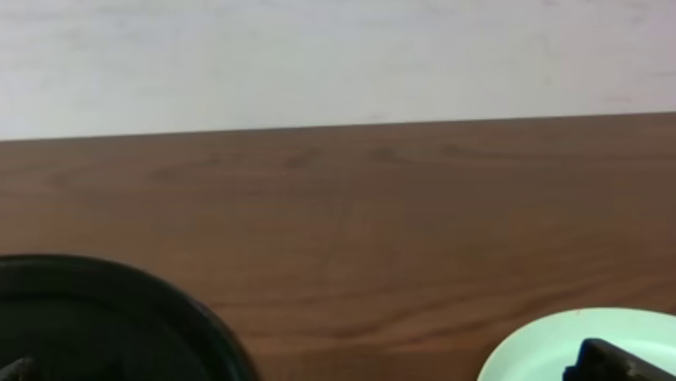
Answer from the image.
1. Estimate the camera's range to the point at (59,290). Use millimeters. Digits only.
350
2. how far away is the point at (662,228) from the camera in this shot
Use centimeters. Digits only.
44.7
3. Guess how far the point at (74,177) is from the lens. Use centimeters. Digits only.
51.4
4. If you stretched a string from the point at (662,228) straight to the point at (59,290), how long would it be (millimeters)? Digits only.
465
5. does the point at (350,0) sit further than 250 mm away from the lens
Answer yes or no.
Yes.
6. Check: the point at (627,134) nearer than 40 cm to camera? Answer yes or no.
No.
